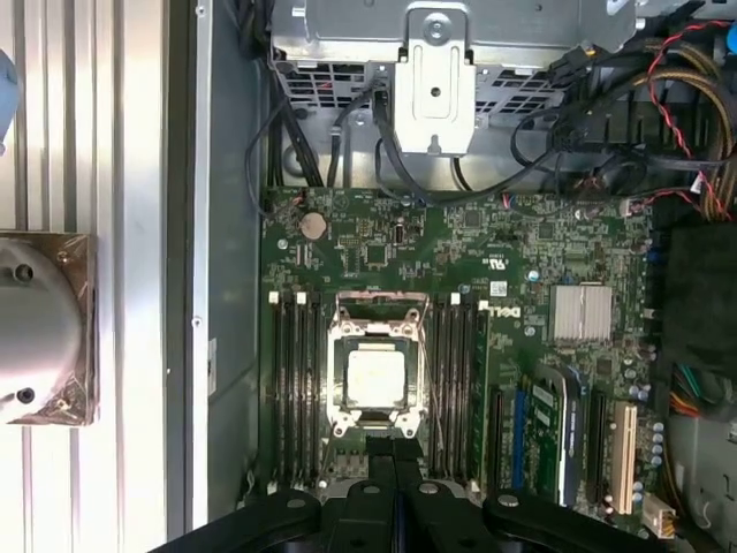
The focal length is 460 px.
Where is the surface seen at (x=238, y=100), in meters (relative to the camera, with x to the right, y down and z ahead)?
(-0.084, -0.117, 0.292)

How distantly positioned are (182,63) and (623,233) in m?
0.33

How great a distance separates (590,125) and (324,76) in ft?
0.56

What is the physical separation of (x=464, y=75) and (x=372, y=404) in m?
0.24

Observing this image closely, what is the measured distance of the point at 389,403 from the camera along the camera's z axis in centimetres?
35.7

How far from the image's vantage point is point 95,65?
1.226 ft

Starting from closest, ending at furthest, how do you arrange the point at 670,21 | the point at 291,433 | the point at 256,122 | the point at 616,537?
the point at 616,537
the point at 670,21
the point at 256,122
the point at 291,433

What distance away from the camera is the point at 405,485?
11.9cm

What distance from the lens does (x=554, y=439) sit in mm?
300

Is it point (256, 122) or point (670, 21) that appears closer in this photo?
point (670, 21)

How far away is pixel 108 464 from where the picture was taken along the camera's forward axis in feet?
1.27

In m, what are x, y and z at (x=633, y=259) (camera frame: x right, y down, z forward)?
(0.213, -0.018, 0.362)

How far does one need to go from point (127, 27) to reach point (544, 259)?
39.1cm

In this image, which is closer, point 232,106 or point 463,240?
point 232,106

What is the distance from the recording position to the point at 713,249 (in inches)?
11.59

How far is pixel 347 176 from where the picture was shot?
371 mm

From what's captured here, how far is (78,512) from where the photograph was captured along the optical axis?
386 millimetres

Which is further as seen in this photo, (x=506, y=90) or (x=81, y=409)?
(x=81, y=409)

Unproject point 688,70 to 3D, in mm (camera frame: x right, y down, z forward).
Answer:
(186, -123, 262)

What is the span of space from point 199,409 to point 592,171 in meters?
0.32

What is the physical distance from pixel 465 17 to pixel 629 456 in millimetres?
342

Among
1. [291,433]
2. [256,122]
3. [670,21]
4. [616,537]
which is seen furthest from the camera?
[291,433]

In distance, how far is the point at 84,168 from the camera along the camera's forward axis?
37.7 centimetres
